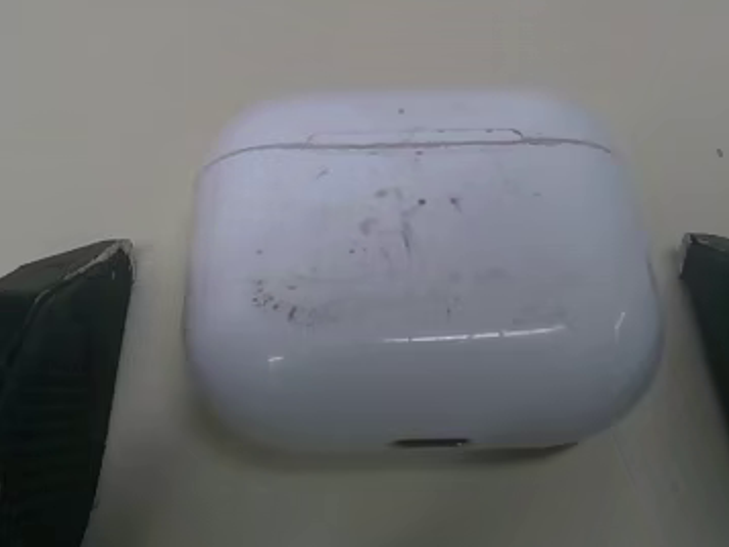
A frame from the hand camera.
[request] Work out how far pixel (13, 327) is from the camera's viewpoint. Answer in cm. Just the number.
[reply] 6.9
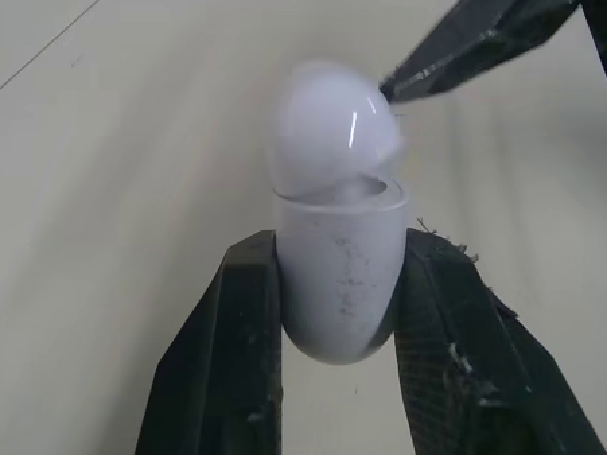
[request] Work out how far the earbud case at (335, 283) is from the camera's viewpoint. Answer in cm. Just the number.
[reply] 7.5
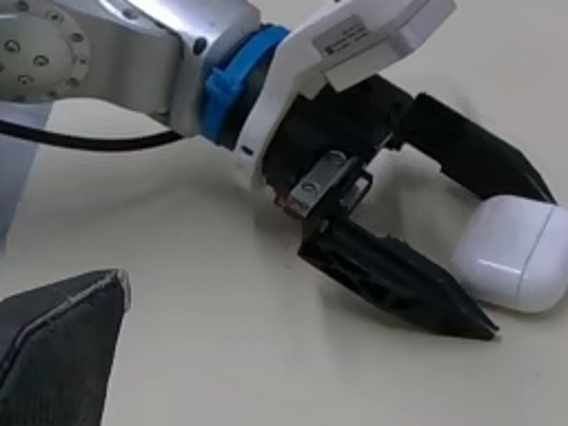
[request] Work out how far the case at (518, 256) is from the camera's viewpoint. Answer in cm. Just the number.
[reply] 31.7
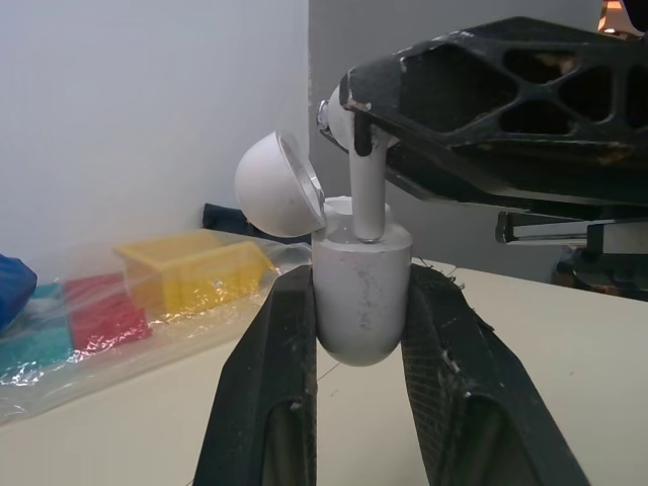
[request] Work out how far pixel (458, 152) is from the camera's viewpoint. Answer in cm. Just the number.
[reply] 6.0
